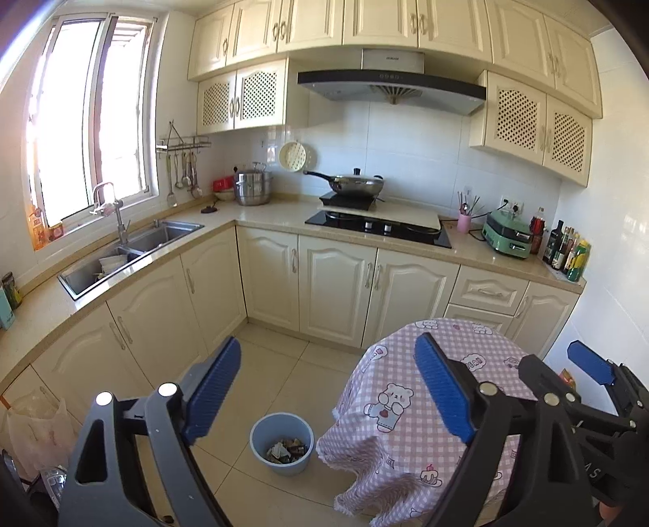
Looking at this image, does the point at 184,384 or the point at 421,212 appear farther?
the point at 421,212

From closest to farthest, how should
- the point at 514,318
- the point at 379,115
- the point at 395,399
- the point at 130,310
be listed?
the point at 395,399
the point at 130,310
the point at 514,318
the point at 379,115

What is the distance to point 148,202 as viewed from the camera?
49.21 inches

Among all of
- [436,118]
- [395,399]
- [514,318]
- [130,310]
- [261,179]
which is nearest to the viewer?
[395,399]

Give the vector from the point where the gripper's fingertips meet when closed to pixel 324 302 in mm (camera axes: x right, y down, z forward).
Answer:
(-15, 145, 1268)

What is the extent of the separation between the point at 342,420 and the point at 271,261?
1017mm

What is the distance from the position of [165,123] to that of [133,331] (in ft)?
4.30

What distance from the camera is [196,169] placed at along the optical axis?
5.092 ft

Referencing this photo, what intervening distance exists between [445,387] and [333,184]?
1.29 m

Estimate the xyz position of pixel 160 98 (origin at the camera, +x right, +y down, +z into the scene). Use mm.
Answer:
(-1074, -1110, 1038)

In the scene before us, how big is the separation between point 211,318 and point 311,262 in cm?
65.9

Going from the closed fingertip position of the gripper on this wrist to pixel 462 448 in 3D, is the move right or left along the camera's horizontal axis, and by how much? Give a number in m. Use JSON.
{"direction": "right", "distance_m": 0.280}

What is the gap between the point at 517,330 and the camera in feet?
3.46

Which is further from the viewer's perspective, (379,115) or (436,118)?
(379,115)

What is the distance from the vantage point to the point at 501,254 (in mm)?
1084

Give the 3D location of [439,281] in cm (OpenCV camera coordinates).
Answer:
(54.0, 5.2, 110.8)

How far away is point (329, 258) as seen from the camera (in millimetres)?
1257

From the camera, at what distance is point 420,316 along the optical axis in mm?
1232

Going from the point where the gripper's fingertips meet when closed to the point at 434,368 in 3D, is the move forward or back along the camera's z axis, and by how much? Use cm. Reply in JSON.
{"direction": "back", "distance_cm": 3.3}

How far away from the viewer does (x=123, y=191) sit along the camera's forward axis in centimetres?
114.3

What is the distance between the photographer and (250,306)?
1.63 metres

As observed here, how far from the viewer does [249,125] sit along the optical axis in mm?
1324

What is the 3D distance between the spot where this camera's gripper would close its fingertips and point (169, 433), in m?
0.09

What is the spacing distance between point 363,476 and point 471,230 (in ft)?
4.79

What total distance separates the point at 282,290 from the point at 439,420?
46.16 inches

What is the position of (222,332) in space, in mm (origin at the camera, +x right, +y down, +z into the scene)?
(-647, 383, 1426)
